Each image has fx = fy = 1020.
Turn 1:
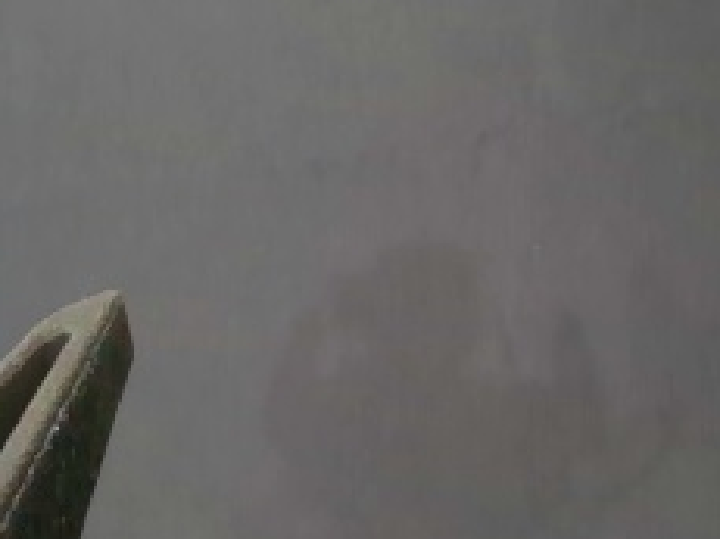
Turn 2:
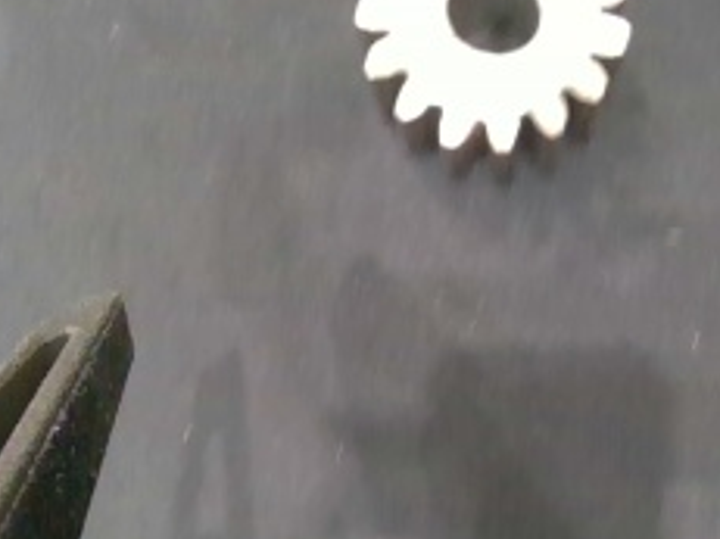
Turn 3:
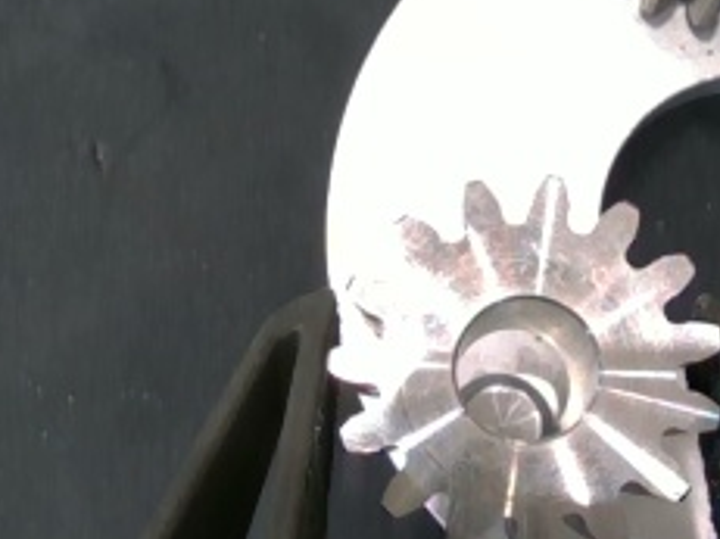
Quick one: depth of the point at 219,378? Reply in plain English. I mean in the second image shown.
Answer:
It's roughly 18.0 cm from the lens.
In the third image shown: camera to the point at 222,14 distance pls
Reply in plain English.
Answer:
Around 18.2 cm.
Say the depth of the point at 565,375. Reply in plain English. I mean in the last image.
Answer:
10.7 cm or so.
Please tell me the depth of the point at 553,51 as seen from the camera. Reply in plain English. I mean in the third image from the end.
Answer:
46.4 cm or so.
